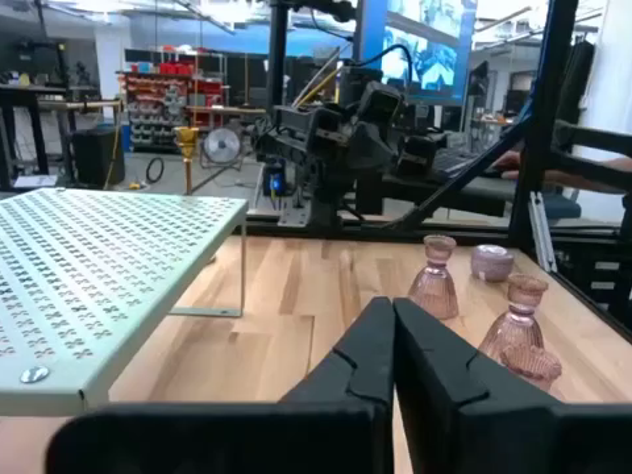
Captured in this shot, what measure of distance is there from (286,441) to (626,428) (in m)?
0.028

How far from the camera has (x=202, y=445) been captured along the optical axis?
3.6 cm

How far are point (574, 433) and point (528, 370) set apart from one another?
0.281 metres

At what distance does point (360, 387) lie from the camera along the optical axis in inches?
2.43

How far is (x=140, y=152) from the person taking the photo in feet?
12.916

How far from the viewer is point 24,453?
0.268 meters

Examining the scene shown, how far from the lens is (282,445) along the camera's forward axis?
3.6cm

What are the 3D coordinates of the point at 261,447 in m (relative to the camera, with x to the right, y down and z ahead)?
(-0.005, 0.018, 0.036)

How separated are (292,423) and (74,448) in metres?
0.019

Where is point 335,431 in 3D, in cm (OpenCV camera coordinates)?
(0.2, 1.6, 3.5)

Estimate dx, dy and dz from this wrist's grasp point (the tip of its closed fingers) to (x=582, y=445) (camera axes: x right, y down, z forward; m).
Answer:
(0.002, -0.003, -0.074)

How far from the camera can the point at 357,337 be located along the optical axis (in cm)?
8.1

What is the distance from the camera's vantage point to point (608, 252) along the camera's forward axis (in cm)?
69.9

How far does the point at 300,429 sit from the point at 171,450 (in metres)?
0.011

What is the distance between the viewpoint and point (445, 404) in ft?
0.201

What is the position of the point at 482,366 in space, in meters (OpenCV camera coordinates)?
(0.027, 0.021, 0.067)

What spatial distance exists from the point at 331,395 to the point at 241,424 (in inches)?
1.02

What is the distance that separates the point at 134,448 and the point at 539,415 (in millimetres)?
36

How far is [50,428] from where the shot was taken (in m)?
0.287
